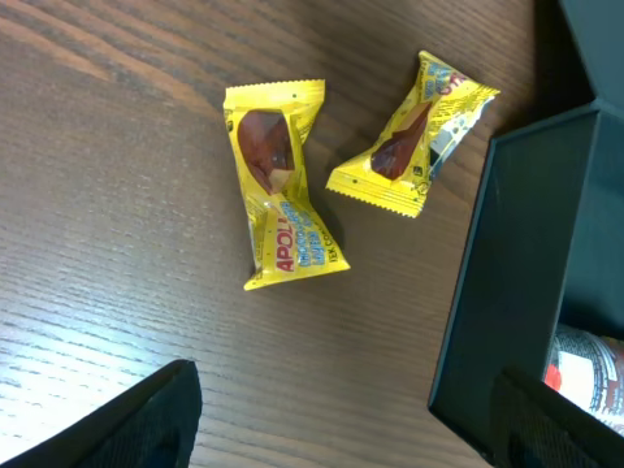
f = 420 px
Q1. Give the end-effector-frame move to the packet @ column 271, row 109, all three parts. Measure in cm. No need to be exact. Use signs: + is right and down and forward.
A1. [-4, -3, 15]

Q2. What direction, left or right, puts the gripper in line with the red can?
A2. right

Q3. Depth of the red can from the viewer (cm)? No need to be exact.
A3. 22

